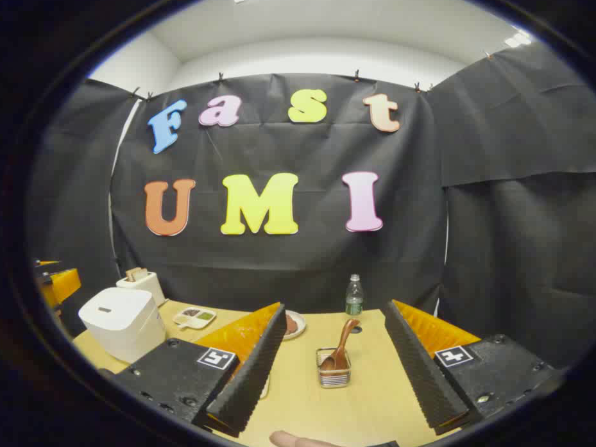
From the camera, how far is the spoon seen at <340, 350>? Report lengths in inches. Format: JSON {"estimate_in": 15.5}
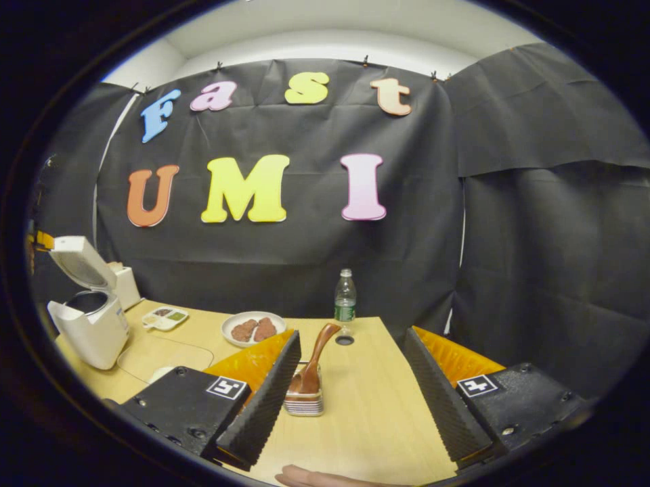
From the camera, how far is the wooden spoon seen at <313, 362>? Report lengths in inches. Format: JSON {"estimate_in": 13.2}
